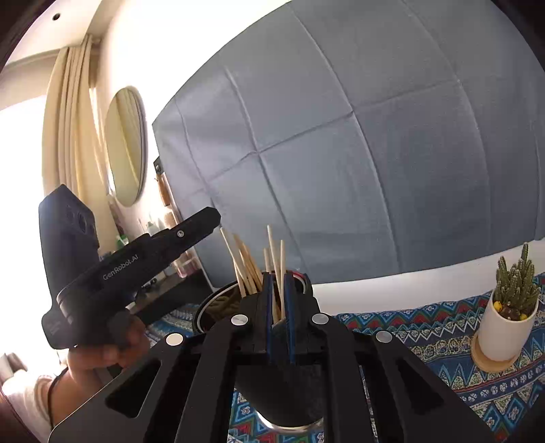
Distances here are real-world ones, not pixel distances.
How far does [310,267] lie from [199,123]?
0.450 meters

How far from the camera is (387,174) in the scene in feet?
0.986

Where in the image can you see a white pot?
[511,307]

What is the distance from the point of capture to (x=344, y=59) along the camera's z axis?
0.854 feet

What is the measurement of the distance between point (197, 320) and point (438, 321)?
1.004 ft

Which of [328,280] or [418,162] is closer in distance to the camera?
[418,162]

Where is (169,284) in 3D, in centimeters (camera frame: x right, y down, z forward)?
(-34.9, 19.6, 63.7)

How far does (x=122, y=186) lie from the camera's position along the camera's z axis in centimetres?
86.4

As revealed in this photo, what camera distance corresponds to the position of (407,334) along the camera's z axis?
0.217 metres

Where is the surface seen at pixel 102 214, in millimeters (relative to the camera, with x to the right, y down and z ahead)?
(-965, -68, 903)

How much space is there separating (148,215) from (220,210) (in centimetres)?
46.1

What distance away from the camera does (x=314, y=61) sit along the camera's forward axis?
28.7 centimetres

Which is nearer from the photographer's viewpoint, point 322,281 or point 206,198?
point 322,281

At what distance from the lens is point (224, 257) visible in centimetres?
59.6

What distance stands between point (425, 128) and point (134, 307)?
2.749 ft

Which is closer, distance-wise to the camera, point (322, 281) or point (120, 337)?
point (120, 337)

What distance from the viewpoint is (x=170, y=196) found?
653mm

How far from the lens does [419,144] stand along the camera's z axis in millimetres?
252
